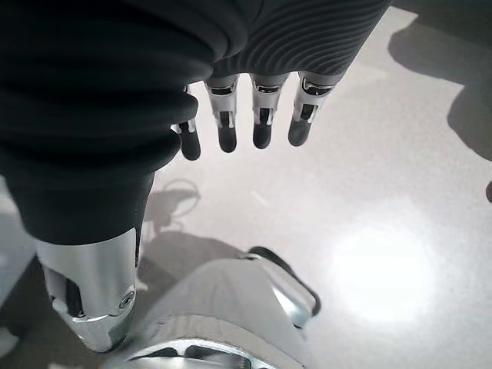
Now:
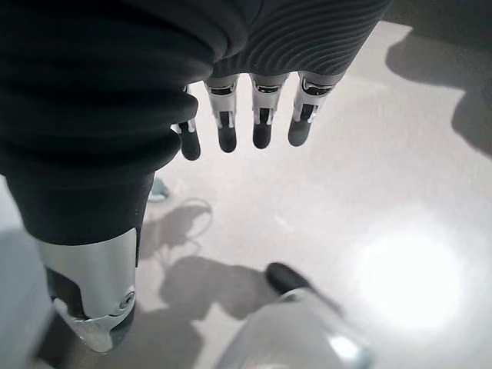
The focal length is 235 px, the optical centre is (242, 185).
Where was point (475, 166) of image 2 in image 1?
[465, 163]
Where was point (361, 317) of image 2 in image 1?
[339, 303]
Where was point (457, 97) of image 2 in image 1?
[456, 91]
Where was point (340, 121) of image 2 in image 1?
[336, 107]
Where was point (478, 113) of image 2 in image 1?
[474, 109]
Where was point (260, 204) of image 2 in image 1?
[248, 187]
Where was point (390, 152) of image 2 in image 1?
[384, 143]
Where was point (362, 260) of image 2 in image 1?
[345, 249]
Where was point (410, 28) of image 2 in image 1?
[416, 16]
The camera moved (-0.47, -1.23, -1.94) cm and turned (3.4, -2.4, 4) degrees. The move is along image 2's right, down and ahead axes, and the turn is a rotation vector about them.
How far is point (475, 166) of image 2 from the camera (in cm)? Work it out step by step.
Same point in image 1: (465, 163)
Lens distortion: small
Without the rotation = (465, 163) rotated by (-3.4, 2.4, -4) degrees = (481, 160)
Parallax in x = 481 − 475 = 6 px, too small to triangulate
Depth by eye ≈ 54.8 cm
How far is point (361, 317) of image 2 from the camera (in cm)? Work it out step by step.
Same point in image 1: (339, 303)
Lens distortion: small
Without the rotation = (339, 303) rotated by (-3.4, 2.4, -4) degrees = (363, 316)
Parallax in x = 363 − 361 = 2 px, too small to triangulate
Depth by eye ≈ 53.0 cm
